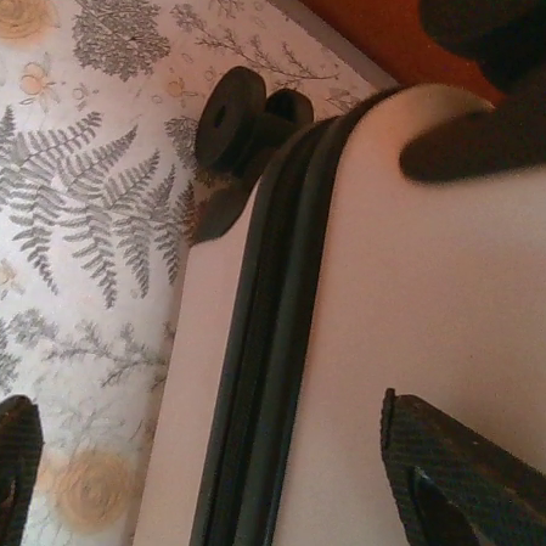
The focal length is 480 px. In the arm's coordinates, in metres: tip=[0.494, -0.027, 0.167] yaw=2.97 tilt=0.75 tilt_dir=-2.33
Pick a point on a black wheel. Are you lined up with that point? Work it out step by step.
Black wheel: at (234, 117)
Where the gripper would land if it went straight down: (64, 362)
Error right in the picture ~ 0.071 m
Error up in the picture ~ 0.123 m
Picture right, in the arm's axes = (cos(yaw), sin(yaw)) = (cos(2.97), sin(2.97)) = (-0.985, 0.171)
Picture up, in the arm's axes = (-sin(yaw), cos(yaw)) = (-0.171, -0.985)
Move = error right * picture right + error up * picture up = 0.071 * (-0.985, 0.171) + 0.123 * (-0.171, -0.985) = (-0.091, -0.109) m
New position = tip + move = (0.494, -0.027) + (-0.091, -0.109) = (0.403, -0.136) m
Length of the move = sqrt((-0.091)**2 + (-0.109)**2) = 0.142 m
Lined up (within 0.02 m)? 0.142 >= 0.02, so no
